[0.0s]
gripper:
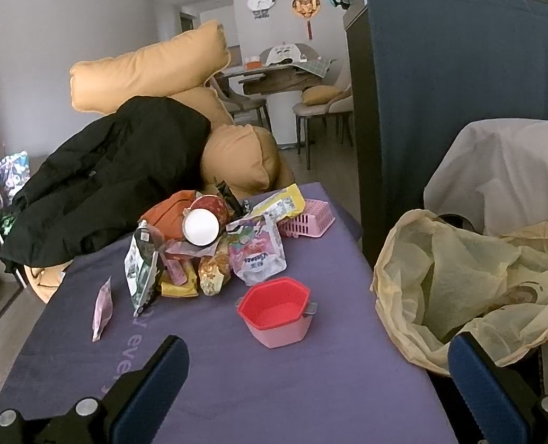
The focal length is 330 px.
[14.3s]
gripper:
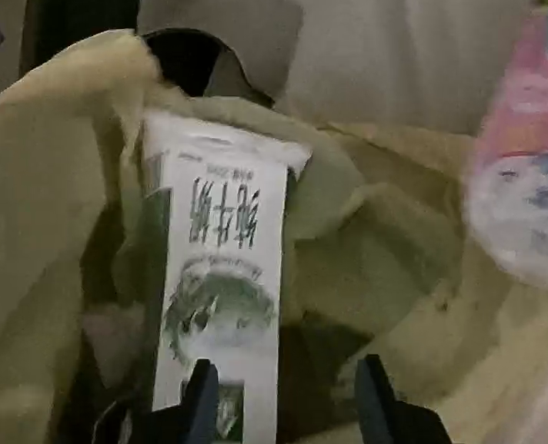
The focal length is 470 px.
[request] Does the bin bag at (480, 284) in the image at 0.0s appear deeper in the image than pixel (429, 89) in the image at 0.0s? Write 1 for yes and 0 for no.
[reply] 0
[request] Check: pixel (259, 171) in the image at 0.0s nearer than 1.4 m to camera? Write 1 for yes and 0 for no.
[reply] 1
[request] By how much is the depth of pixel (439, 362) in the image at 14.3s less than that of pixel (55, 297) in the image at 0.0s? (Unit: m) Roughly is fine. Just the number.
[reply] 0.31
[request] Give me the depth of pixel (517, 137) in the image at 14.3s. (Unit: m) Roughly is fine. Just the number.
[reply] 0.12
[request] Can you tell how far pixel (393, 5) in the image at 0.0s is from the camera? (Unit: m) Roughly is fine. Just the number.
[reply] 0.43
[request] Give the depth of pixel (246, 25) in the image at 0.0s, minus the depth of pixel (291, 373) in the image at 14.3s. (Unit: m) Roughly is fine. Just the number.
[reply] 3.63
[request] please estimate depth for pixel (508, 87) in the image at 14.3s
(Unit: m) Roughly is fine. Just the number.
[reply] 0.12
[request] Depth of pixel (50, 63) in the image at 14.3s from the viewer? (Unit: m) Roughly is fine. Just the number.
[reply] 0.14
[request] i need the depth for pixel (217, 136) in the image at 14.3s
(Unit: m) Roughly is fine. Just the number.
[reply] 0.21
